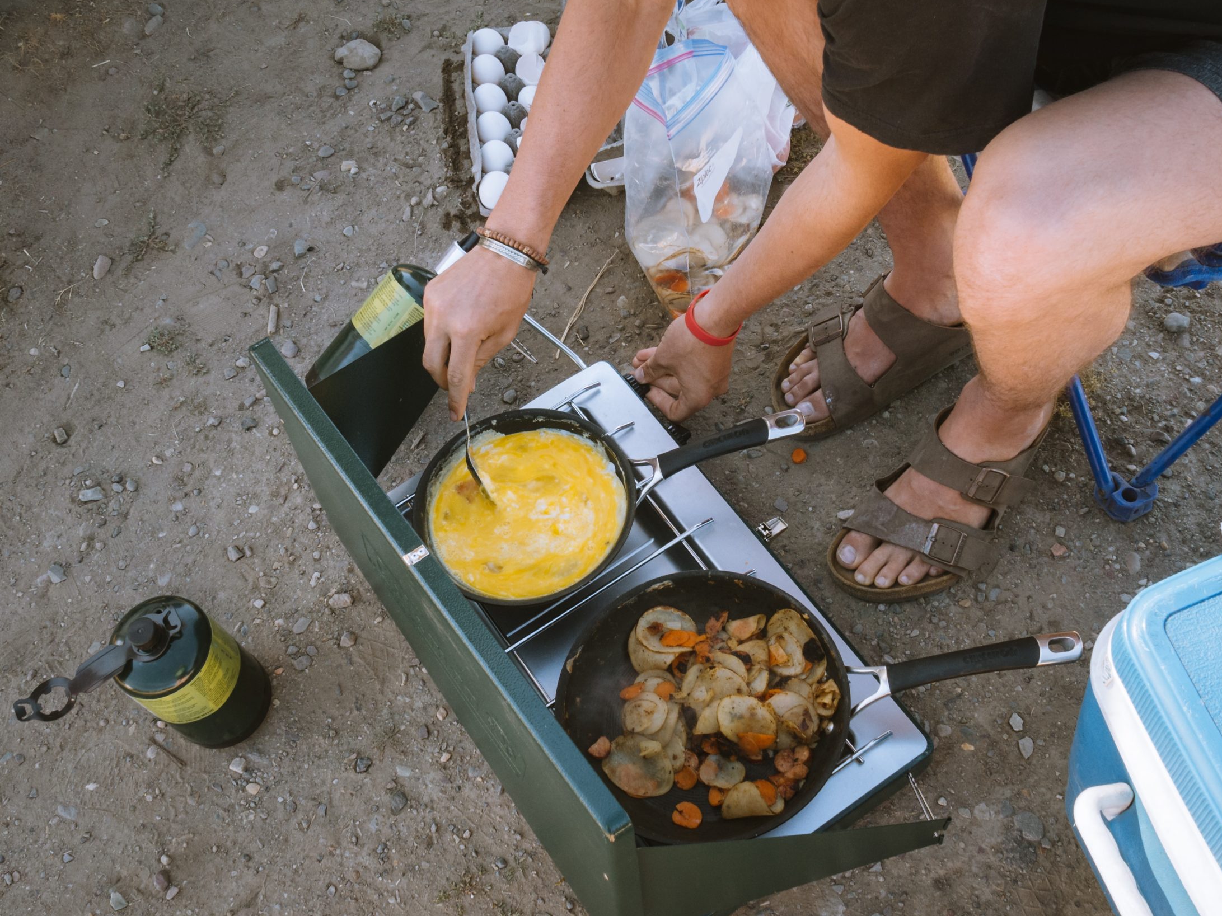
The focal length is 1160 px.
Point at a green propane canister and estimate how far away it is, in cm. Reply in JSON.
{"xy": [172, 673], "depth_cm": 92.5}
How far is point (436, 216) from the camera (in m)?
1.34
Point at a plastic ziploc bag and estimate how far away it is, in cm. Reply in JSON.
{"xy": [700, 150], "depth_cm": 119.8}
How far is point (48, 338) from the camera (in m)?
1.28
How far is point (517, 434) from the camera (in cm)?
101.2
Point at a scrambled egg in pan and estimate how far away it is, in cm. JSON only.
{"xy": [528, 514], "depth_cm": 97.4}
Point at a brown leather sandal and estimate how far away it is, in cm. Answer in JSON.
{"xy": [937, 531], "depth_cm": 102.7}
